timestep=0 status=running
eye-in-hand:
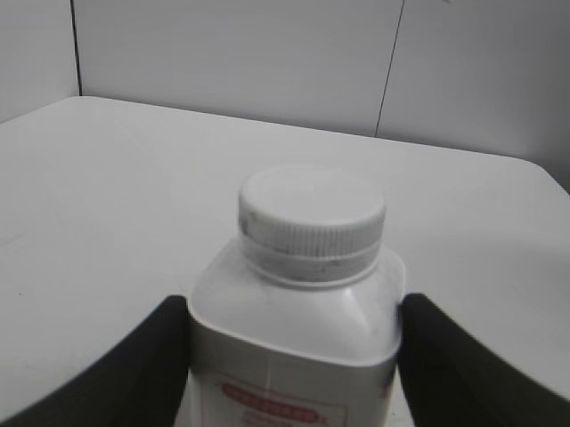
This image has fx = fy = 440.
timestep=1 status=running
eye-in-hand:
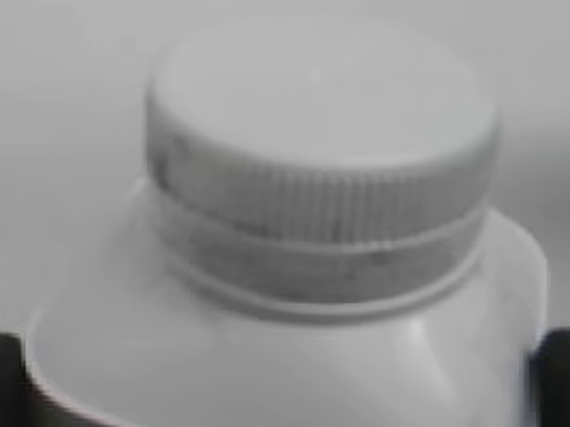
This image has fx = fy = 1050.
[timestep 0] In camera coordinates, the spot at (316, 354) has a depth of 9.2 centimeters.
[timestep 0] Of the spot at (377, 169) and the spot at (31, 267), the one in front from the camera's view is the spot at (31, 267).
